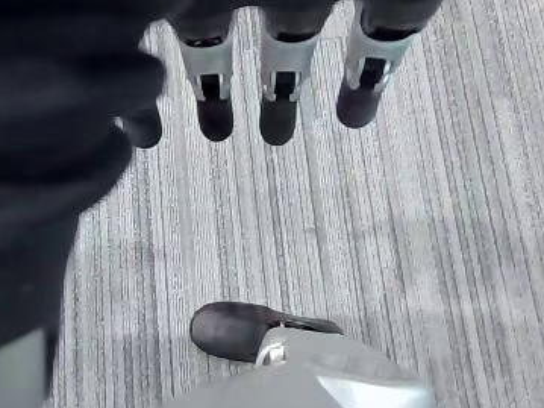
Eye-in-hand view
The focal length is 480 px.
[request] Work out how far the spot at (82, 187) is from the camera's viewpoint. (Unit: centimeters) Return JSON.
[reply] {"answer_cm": 6.6}
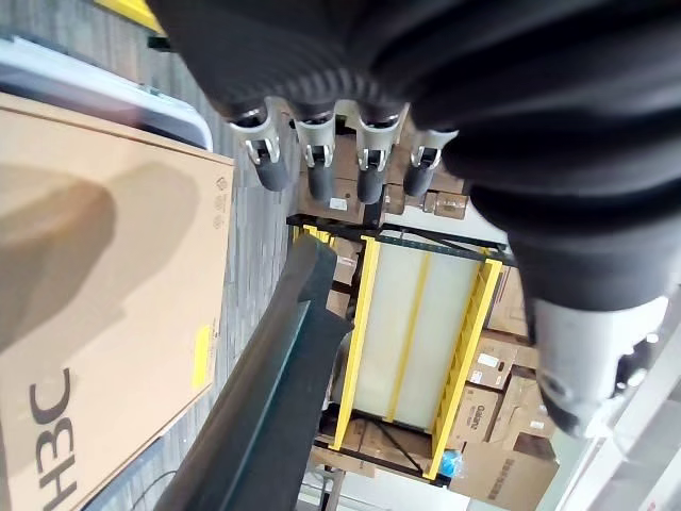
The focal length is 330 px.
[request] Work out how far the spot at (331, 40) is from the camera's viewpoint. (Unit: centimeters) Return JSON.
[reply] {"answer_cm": 8.0}
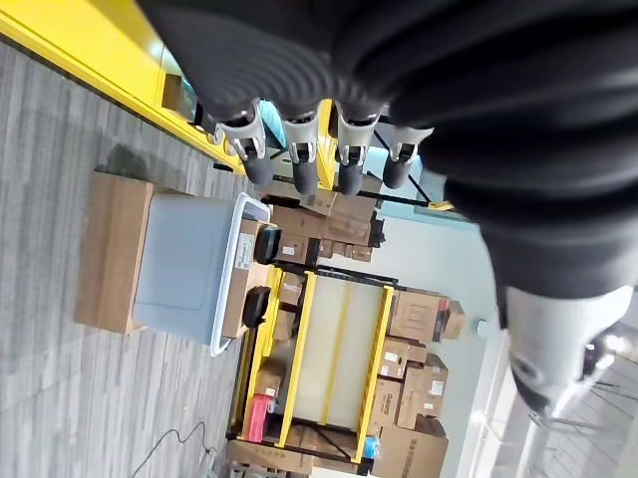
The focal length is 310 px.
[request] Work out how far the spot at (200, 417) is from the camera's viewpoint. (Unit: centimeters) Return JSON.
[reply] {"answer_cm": 221.9}
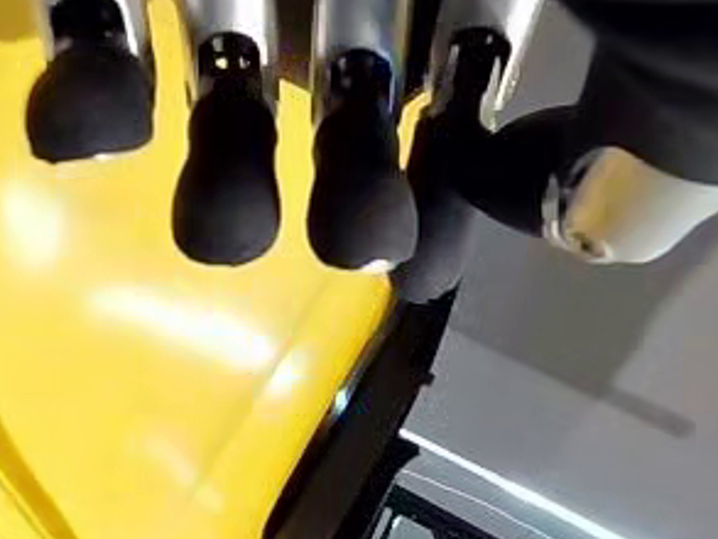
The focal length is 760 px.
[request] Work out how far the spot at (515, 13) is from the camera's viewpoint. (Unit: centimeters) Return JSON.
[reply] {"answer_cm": 11.5}
